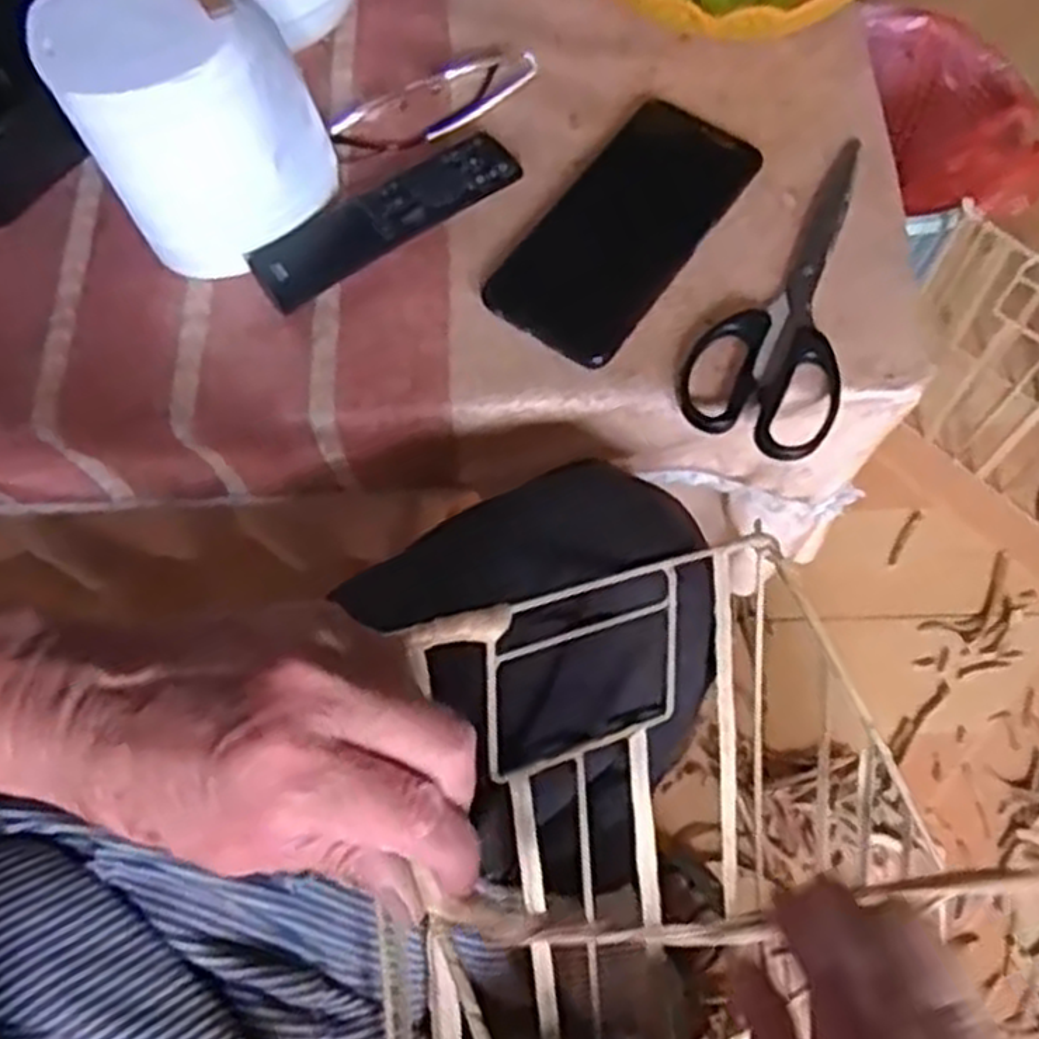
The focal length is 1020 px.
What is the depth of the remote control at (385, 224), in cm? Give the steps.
Edges: (262, 289), (505, 147)
True span across the line of sight ≈ 14.5 cm
Apparent span = √((505 − 262)² + (289 − 147)²) = 281 px
Distance from the camera = focal length × true span ÷ apparent span = 1020 × 14.5 ÷ 281 = 52.6 cm
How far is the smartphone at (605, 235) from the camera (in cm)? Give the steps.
Edges: (705, 120), (534, 340)
True span across the line of sight ≈ 14.6 cm
Apparent span = √((705 − 534)² + (340 − 120)²) = 279 px
Distance from the camera = focal length × true span ÷ apparent span = 1020 × 14.6 ÷ 279 = 53.4 cm
